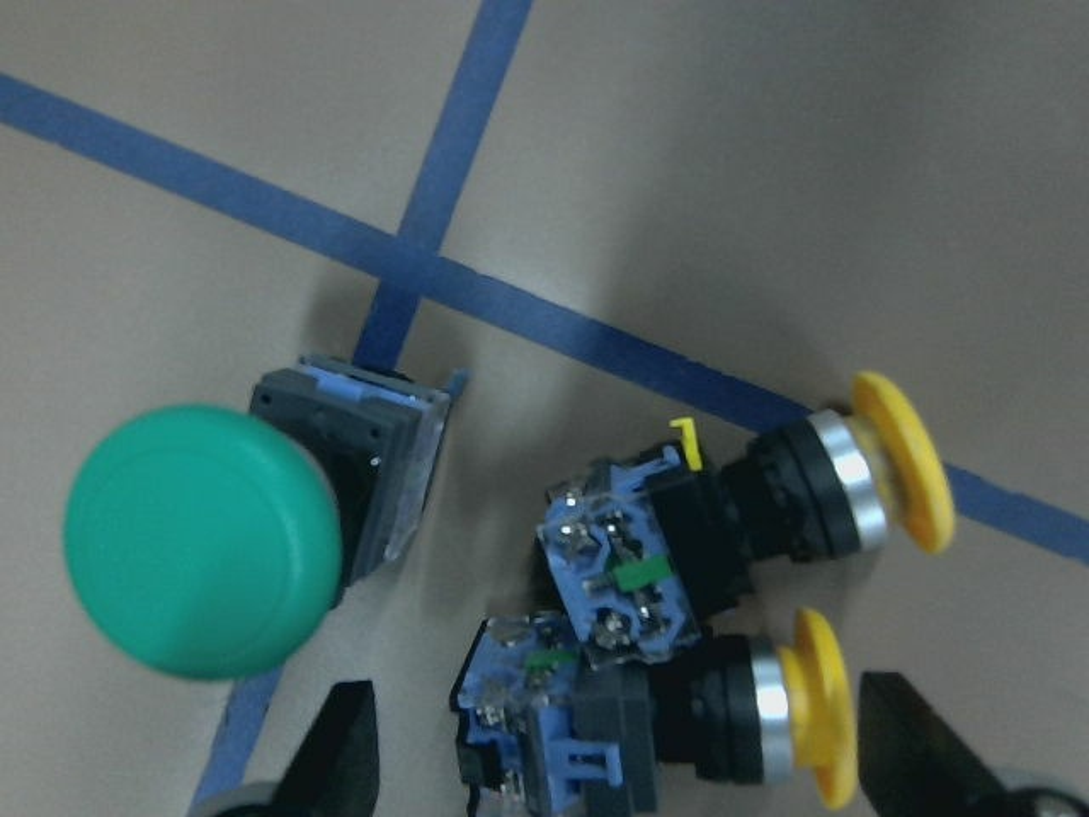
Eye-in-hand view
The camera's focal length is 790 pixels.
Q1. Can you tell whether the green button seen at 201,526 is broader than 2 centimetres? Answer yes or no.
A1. Yes

